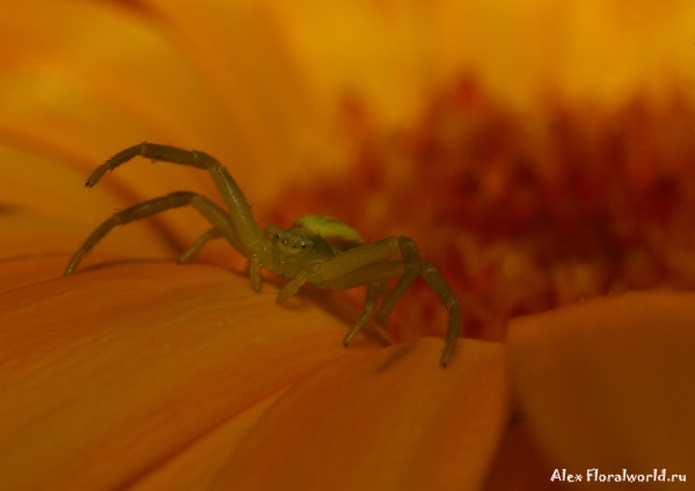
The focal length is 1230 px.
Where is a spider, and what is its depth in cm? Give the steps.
Pixel: (290, 247)
Edges: (92, 174), (460, 306)
Span in pixels = √((460 - 92)² + (306 - 174)²) = 391 px
Actual span ≈ 1.5 cm
Depth = focal length × actual span / span in pixels = 1230 × 1.5 / 391 = 4.7 cm
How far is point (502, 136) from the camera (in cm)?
5.3
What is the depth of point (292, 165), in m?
0.05
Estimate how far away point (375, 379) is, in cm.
3.6
